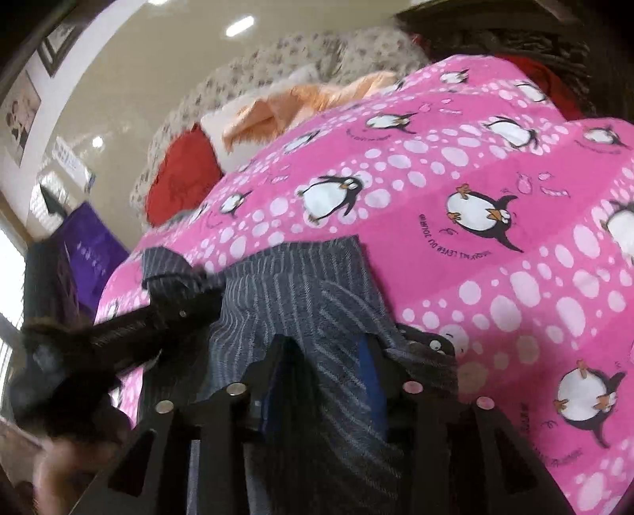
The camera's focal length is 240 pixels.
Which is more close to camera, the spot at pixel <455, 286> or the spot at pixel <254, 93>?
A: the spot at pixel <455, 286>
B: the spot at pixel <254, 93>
A

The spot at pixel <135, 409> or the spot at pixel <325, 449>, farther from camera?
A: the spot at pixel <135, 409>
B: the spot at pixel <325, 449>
A

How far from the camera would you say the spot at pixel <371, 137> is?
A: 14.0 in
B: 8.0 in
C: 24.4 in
B

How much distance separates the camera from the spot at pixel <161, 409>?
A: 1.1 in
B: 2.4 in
B

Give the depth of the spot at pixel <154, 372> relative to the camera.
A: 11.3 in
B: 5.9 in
B

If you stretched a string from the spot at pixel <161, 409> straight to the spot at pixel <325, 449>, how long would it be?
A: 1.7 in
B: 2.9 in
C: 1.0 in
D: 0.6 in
B

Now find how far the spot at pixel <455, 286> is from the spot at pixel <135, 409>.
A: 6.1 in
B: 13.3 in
B

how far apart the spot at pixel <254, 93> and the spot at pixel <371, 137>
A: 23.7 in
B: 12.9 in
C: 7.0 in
A

